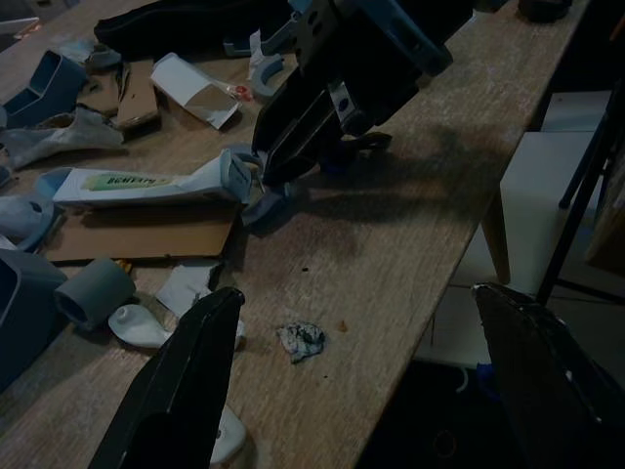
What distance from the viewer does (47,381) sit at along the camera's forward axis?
0.213 metres

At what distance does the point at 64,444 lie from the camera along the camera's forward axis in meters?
0.190

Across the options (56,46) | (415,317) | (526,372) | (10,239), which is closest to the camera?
(526,372)

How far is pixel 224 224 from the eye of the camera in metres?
0.243

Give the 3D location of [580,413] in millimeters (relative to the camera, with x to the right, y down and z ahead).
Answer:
(44, 30, 65)

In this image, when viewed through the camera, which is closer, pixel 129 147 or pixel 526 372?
pixel 526 372

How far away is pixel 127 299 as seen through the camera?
0.725 ft

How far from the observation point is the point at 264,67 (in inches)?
13.54

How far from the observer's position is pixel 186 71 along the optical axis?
33.7 cm

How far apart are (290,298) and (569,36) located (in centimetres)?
28.7

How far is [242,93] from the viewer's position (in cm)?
33.8

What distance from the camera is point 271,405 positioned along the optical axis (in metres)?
0.179

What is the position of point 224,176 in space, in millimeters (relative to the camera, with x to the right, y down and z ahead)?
(-56, -34, 239)

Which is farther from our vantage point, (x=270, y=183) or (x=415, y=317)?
(x=270, y=183)

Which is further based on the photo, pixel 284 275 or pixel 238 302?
pixel 284 275

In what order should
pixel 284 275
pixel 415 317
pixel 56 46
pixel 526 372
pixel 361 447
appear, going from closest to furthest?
pixel 526 372 → pixel 361 447 → pixel 415 317 → pixel 284 275 → pixel 56 46

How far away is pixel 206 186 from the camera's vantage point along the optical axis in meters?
0.239

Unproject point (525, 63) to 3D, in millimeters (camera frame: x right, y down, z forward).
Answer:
(153, -125, 289)

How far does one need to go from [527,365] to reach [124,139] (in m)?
0.351

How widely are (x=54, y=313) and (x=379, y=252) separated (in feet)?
0.608

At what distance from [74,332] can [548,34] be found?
388mm

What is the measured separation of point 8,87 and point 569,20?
580 mm

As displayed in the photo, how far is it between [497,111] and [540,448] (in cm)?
24.1
